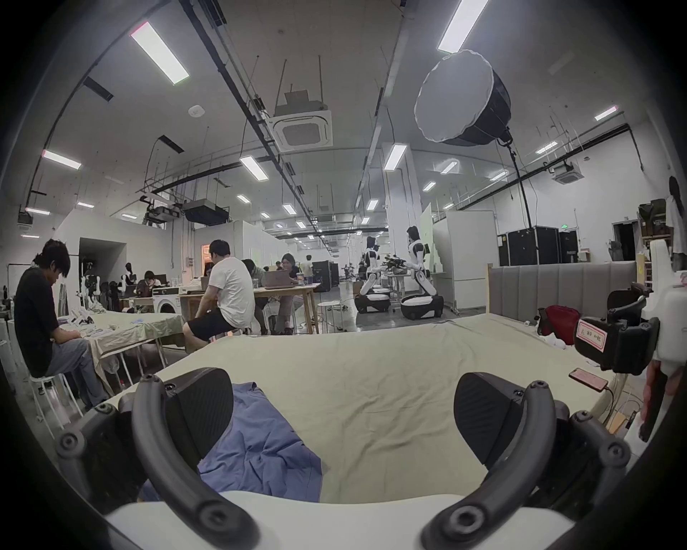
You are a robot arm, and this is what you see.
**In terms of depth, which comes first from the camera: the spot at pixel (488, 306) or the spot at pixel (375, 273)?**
The spot at pixel (488, 306)

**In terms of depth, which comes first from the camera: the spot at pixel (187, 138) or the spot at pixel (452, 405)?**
The spot at pixel (452, 405)

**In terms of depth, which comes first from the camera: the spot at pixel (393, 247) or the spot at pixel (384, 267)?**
The spot at pixel (384, 267)

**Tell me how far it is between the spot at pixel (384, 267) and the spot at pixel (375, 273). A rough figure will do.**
Roughly 0.2 meters

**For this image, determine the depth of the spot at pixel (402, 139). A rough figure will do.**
Roughly 5.5 meters

